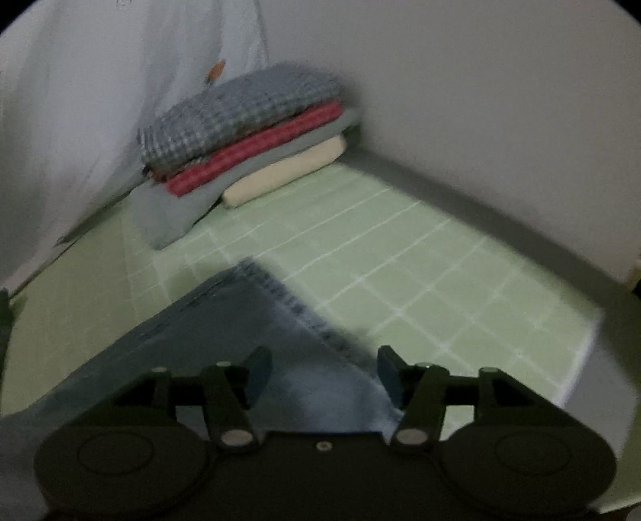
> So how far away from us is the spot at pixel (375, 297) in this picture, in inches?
I'd estimate 9.2 inches.
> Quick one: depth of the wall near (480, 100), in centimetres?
The wall near (480, 100) sits about 24.6 centimetres away.
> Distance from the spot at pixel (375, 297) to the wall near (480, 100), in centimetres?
24.2 centimetres
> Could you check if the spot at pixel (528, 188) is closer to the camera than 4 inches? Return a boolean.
False
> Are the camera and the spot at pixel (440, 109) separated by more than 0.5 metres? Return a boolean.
False
